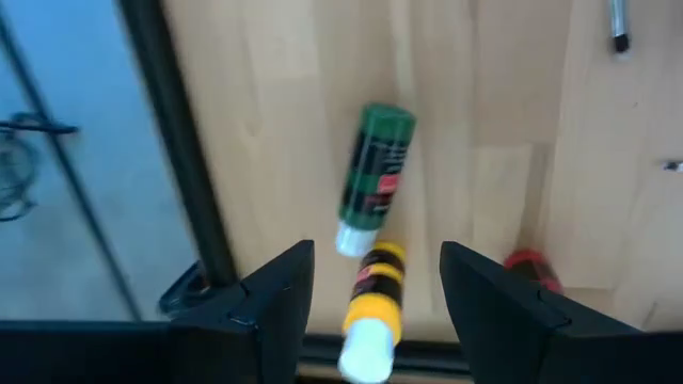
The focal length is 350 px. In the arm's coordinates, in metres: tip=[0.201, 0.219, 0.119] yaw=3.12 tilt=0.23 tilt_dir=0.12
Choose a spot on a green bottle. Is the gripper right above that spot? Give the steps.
Green bottle: at (387, 122)
Spot straight below the gripper: (403, 162)
Error right in the picture ≈ -0.010 m
Error up in the picture ≈ 0.025 m
Picture right, in the arm's axes = (cos(yaw), sin(yaw)) = (cos(3.12), sin(3.12)) = (-1.000, 0.022)
Picture up, in the arm's axes = (-sin(yaw), cos(yaw)) = (-0.022, -1.000)
Move = error right × picture right + error up × picture up = -0.010 × (-1.000, 0.022) + 0.025 × (-0.022, -1.000) = (0.009, -0.025) m
Target = tip + move = (0.201, 0.219) + (0.009, -0.025) = (0.210, 0.194) m
Length of the move = √(0.009² + (-0.025)²) = 0.027 m
Lined up (within 0.02 m)? 0.027 ≥ 0.02, so no
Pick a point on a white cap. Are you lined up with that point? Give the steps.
White cap: at (366, 358)
Spot straight below the gripper: (403, 162)
Error right in the picture ≈ -0.008 m
Error up in the picture ≈ -0.086 m
Picture right, in the arm's axes = (cos(yaw), sin(yaw)) = (cos(3.12), sin(3.12)) = (-1.000, 0.022)
Picture up, in the arm's axes = (-sin(yaw), cos(yaw)) = (-0.022, -1.000)
Move = error right × picture right + error up × picture up = -0.008 × (-1.000, 0.022) + (-0.086) × (-0.022, -1.000) = (0.010, 0.086) m
Target = tip + move = (0.201, 0.219) + (0.010, 0.086) = (0.211, 0.305) m
Length of the move = √(0.010² + 0.086²) = 0.087 m
Lined up (within 0.02 m)? 0.087 ≥ 0.02, so no
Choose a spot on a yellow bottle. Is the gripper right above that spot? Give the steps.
Yellow bottle: at (374, 316)
Spot straight below the gripper: (403, 162)
Error right in the picture ≈ -0.008 m
Error up in the picture ≈ -0.075 m
Picture right, in the arm's axes = (cos(yaw), sin(yaw)) = (cos(3.12), sin(3.12)) = (-1.000, 0.022)
Picture up, in the arm's axes = (-sin(yaw), cos(yaw)) = (-0.022, -1.000)
Move = error right × picture right + error up × picture up = -0.008 × (-1.000, 0.022) + (-0.075) × (-0.022, -1.000) = (0.010, 0.075) m
Target = tip + move = (0.201, 0.219) + (0.010, 0.075) = (0.211, 0.294) m
Length of the move = √(0.010² + 0.075²) = 0.076 m
Lined up (within 0.02 m)? 0.076 ≥ 0.02, so no
